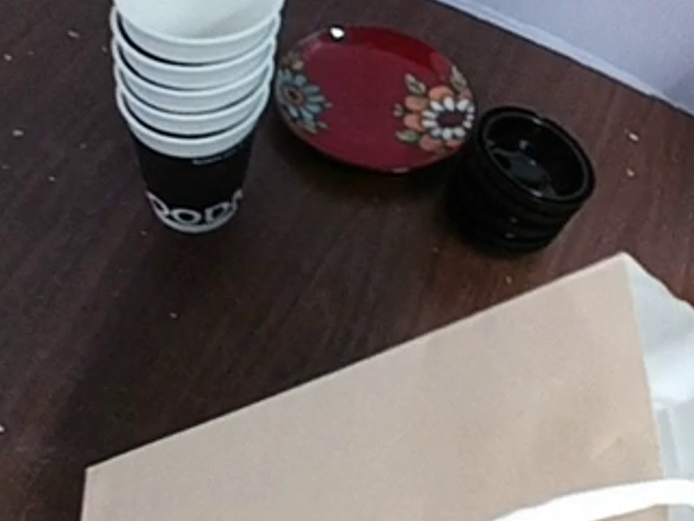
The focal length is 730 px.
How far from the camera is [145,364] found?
0.43 m

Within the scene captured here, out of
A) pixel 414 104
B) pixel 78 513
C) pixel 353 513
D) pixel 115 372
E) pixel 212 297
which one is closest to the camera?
pixel 353 513

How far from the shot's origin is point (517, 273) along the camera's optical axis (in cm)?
50.2

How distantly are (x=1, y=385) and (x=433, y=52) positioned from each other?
41.4 centimetres

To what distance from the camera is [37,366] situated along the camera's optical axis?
41.4 centimetres

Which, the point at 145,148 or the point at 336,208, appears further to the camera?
the point at 336,208

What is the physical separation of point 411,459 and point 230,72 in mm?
237

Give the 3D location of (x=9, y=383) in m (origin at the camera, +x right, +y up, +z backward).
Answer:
(-0.204, -0.075, -0.405)

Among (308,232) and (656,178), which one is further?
(656,178)

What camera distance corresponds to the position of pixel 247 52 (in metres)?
0.35

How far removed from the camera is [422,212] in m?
0.52

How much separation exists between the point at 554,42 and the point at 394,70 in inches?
9.12

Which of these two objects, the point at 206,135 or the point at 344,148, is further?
the point at 344,148

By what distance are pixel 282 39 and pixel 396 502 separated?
0.49 m

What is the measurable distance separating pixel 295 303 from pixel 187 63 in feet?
0.59

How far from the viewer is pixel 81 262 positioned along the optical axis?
0.46 m

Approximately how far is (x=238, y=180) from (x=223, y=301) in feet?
0.25

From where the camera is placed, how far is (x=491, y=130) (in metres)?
0.48

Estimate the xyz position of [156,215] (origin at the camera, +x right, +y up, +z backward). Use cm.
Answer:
(-13.0, 3.0, -48.4)

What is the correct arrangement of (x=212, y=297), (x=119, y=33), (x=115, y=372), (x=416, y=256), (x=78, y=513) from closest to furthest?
(x=119, y=33)
(x=78, y=513)
(x=115, y=372)
(x=212, y=297)
(x=416, y=256)

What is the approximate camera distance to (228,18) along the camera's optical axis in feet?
1.24

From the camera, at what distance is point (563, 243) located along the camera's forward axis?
0.52 m

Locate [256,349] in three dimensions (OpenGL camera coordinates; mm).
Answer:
(-56, -54, -444)
